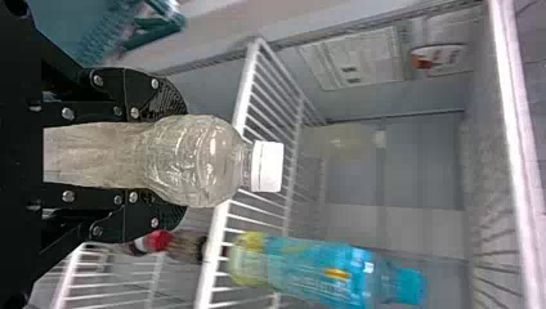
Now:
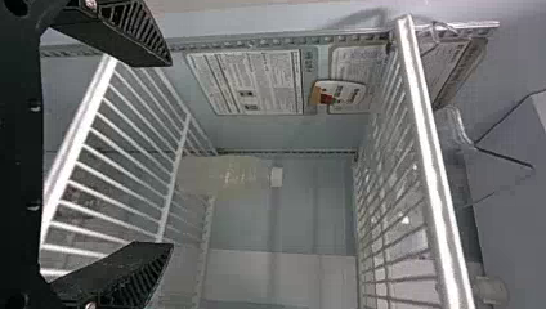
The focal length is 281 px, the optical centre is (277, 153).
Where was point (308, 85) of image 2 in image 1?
[405, 54]
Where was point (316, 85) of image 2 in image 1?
[413, 53]
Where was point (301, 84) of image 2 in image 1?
[399, 54]
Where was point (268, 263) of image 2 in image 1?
[377, 215]
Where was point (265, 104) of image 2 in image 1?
[367, 77]
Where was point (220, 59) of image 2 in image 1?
[325, 46]
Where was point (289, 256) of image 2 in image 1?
[396, 209]
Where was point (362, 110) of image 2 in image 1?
[464, 69]
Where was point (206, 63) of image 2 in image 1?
[314, 51]
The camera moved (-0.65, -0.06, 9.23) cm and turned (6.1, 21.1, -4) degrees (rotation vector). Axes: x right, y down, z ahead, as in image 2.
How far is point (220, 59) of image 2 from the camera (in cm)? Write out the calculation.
In image 1: (325, 46)
Lens distortion: small
Without the rotation = (325, 46) rotated by (-6.1, -21.1, 4) degrees = (227, 79)
Disparity in y = 79 − 59 = 20 px
Pixels from centre = 79 − 153 = -74 px
Depth = (focal length × move down − pixels from centre × move ahead) ÷ disparity = (281 × (-0.06) − (-74) × 9.23) ÷ 20 = (-16.86 − (-683.02)) ÷ 20 = 666.16 ÷ 20 = 33.3 cm
